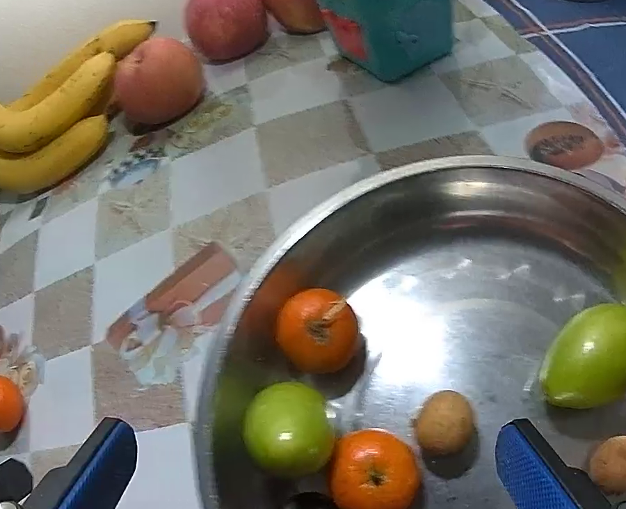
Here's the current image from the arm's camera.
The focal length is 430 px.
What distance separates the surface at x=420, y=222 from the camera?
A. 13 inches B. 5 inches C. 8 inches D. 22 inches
C

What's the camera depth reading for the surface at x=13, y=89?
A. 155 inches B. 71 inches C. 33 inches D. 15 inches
D

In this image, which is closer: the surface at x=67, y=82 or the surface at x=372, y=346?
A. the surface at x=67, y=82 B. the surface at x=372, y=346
B

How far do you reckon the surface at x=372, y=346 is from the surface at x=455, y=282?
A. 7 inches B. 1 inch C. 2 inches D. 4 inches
C

